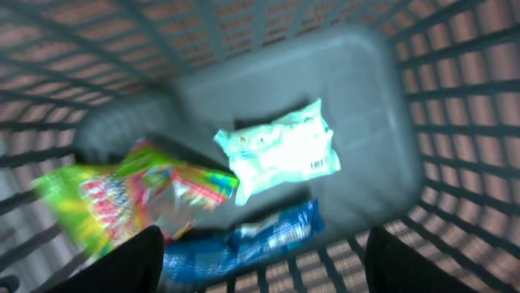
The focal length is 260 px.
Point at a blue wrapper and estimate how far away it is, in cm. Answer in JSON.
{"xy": [201, 260], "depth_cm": 28.3}
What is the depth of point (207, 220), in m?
0.306
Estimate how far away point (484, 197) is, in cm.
22.9
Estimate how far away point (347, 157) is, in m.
0.310
